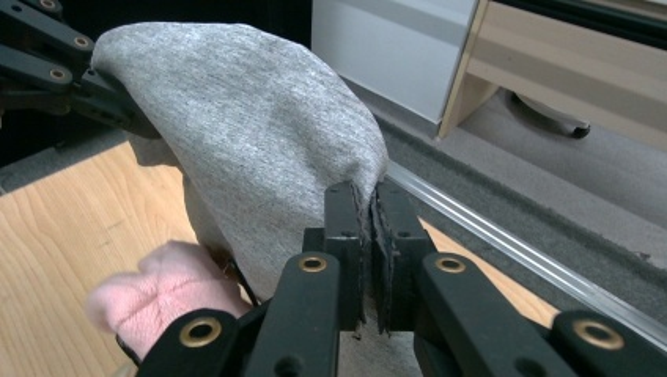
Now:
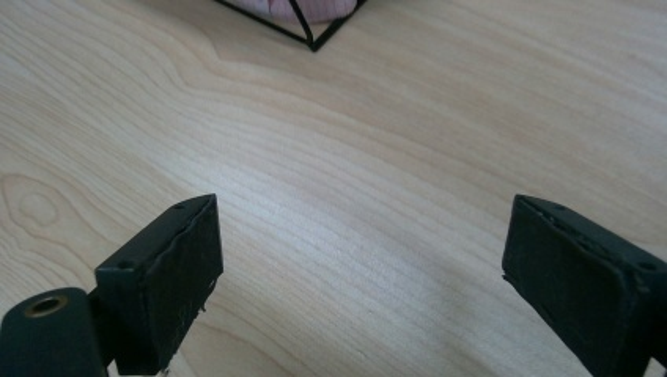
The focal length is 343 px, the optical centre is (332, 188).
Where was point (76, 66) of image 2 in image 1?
out of view
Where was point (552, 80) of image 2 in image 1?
out of view
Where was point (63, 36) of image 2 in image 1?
out of view
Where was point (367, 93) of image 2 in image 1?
out of view
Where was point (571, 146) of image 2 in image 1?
out of view
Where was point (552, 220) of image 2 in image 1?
on the gripper
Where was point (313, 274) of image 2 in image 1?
out of view
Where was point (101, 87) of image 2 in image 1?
out of view
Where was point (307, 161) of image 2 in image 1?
out of view
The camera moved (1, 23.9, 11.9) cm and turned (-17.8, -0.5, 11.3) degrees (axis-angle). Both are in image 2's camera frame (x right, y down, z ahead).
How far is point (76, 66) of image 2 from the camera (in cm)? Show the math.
Match in image 1: out of view, so can't triangulate
Depth by eye ≈ 20.4 cm
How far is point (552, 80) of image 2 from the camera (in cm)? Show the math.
Match in image 1: out of view, so can't triangulate
Depth by eye ≈ 17.0 cm
